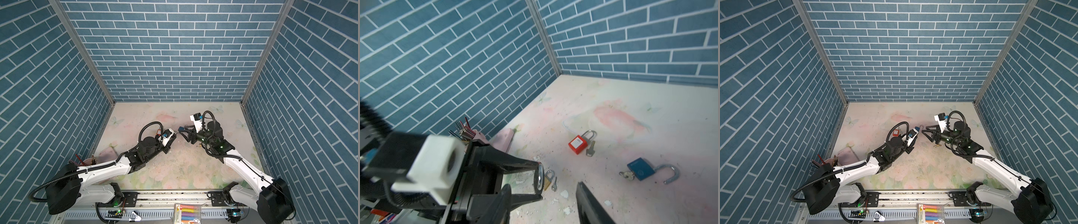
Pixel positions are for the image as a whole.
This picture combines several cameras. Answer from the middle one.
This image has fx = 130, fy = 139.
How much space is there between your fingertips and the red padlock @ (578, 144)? Around 315 mm.
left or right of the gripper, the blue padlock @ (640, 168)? Right.
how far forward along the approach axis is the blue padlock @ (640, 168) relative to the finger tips Around 139 mm.
